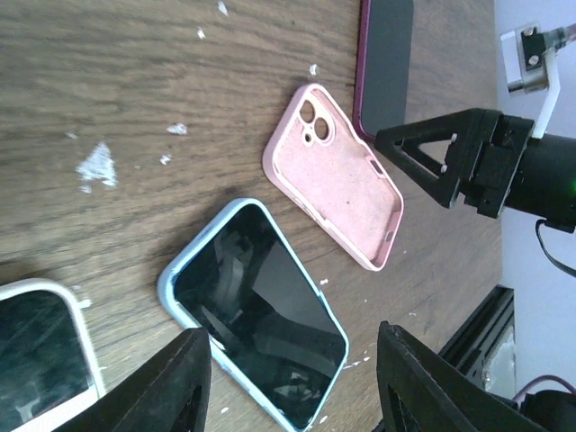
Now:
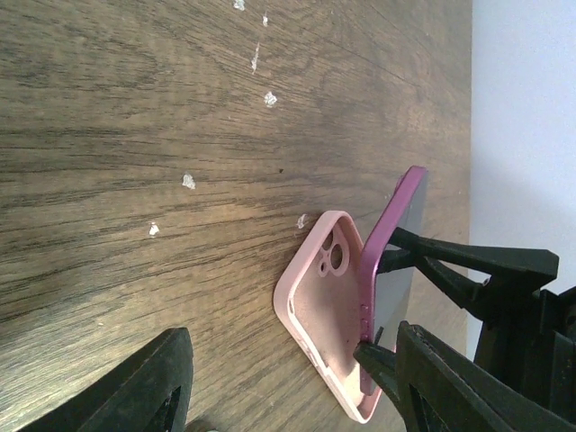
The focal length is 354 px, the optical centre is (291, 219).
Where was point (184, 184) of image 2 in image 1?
[219, 8]
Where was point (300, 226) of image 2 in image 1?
[312, 73]
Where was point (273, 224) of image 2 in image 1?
[289, 62]
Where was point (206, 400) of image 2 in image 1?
[244, 173]
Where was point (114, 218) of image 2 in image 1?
[175, 17]
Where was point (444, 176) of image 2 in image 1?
[462, 82]
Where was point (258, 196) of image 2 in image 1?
[275, 36]
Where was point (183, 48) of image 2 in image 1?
out of view
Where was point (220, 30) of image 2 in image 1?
out of view
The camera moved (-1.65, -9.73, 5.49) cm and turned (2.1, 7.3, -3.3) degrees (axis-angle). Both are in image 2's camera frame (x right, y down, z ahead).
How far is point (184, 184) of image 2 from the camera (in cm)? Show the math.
Match in image 1: (219, 8)
Lens distortion: small
Without the rotation = (219, 8) rotated by (-2.1, -7.3, 3.3) degrees = (185, 14)
Shift in y = 14 - 184 = -170 px
Pixels from centre = 14 - 219 = -205 px
Depth = (focal length × move down - pixels from centre × move ahead) / shift = (354 × (-9.73) - (-205) × 5.49) / (-170) = (-3444.42 - (-1125.45)) / (-170) = -2318.97 / (-170) = 13.6 cm
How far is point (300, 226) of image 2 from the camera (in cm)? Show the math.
Match in image 1: (312, 73)
Lens distortion: small
Without the rotation = (312, 73) rotated by (-2.1, -7.3, 3.3) degrees = (275, 88)
Shift in y = 88 - 226 = -138 px
Pixels from centre = 88 - 219 = -131 px
Depth = (focal length × move down - pixels from centre × move ahead) / shift = (354 × (-9.73) - (-131) × 5.49) / (-138) = (-3444.42 - (-719.19)) / (-138) = -2725.23 / (-138) = 19.7 cm
